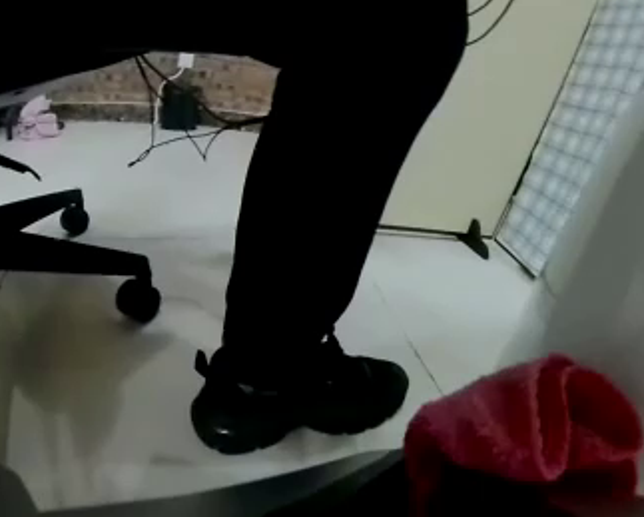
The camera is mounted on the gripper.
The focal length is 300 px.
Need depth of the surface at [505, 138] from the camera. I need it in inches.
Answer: 33.6
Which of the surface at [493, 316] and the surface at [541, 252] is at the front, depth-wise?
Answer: surface at [493, 316]
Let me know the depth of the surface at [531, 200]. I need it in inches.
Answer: 33.8
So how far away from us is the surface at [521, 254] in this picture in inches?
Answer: 34.0
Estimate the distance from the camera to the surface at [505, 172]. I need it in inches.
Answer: 36.8
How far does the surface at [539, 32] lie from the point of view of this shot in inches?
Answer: 25.1
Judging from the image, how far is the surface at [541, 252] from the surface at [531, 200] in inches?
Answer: 7.9
